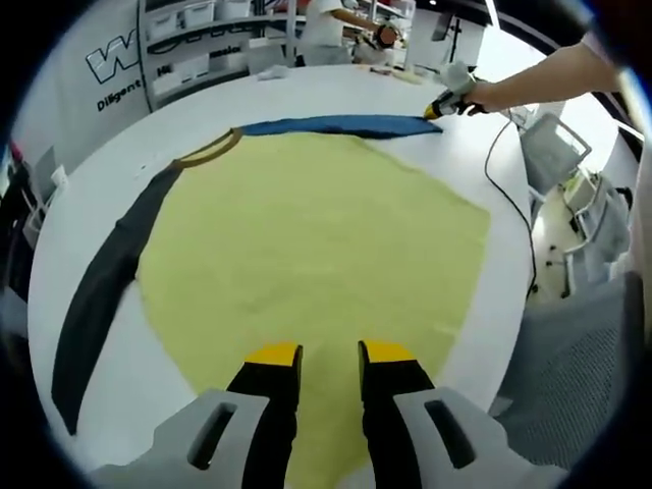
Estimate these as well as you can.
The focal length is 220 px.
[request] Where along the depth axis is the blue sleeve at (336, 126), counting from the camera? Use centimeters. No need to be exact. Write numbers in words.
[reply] thirty-five centimetres
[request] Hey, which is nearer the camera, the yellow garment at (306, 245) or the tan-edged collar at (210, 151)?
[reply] the yellow garment
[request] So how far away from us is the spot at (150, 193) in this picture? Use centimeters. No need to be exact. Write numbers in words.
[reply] twenty-three centimetres
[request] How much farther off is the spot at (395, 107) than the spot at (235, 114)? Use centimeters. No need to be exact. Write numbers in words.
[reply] nine centimetres
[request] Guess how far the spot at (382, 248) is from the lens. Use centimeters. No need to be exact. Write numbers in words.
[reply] twenty centimetres
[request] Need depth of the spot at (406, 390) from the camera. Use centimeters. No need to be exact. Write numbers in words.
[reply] six centimetres
